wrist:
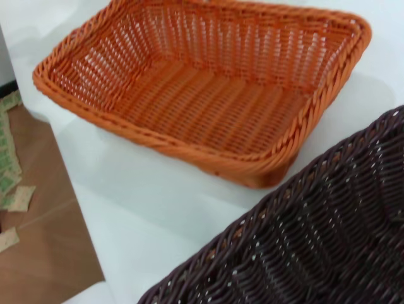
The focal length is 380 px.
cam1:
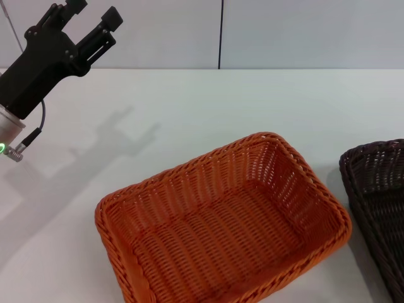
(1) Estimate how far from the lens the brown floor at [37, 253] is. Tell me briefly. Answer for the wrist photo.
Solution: Estimated at 126.7 cm.
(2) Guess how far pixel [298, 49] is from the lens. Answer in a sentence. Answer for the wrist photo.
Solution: The camera is 39.9 cm from pixel [298, 49].
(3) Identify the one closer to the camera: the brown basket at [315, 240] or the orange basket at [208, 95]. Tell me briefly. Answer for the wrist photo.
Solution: Going with the brown basket.
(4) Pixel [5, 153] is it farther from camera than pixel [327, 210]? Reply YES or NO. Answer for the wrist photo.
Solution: YES
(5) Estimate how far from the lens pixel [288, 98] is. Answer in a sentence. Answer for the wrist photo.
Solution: Pixel [288, 98] sits about 41.6 cm away.
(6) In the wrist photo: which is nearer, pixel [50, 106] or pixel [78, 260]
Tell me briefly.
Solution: Pixel [50, 106], by the look of it.
